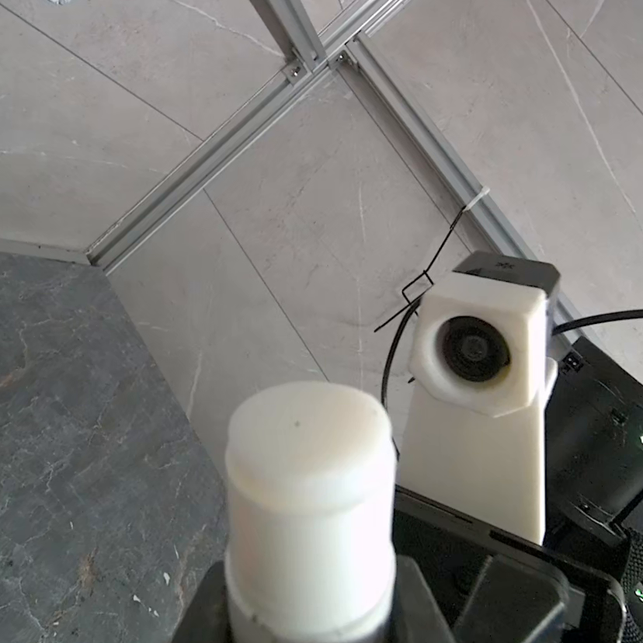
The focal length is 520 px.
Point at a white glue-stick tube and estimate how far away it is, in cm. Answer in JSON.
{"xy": [311, 464], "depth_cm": 6.4}
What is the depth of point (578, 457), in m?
0.211
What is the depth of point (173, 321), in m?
0.789
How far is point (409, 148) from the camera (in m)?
0.702
